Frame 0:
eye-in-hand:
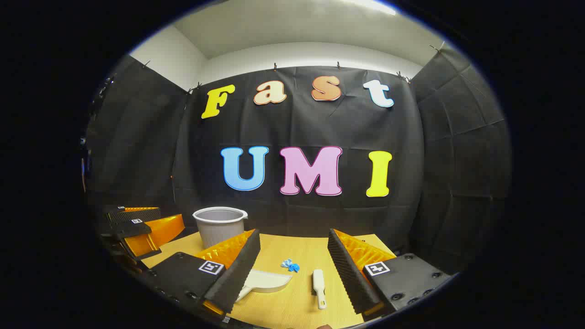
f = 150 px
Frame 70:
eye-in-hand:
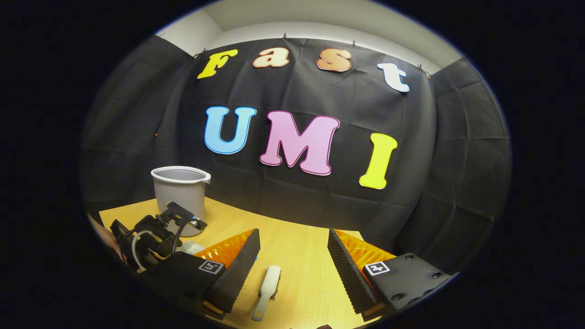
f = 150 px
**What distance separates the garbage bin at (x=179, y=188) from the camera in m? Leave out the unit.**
0.33

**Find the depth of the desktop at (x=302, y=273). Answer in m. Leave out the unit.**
0.34

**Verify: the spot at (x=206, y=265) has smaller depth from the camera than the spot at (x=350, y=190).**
yes

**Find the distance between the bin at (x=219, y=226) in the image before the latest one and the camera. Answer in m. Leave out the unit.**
0.42

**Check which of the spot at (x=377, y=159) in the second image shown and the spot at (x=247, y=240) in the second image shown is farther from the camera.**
spot at (x=377, y=159) in the second image shown

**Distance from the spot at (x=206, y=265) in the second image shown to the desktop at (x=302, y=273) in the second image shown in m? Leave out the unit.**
0.43

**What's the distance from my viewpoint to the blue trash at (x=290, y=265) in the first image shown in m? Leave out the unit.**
0.48

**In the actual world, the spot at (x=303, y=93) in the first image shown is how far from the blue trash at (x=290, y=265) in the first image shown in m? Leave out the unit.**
1.05

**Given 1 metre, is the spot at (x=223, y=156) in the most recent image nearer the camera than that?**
yes

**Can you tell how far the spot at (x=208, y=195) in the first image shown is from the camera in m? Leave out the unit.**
0.85

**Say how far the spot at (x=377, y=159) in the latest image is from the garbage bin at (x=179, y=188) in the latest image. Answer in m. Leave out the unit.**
0.81

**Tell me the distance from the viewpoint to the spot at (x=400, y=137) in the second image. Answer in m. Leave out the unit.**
0.60

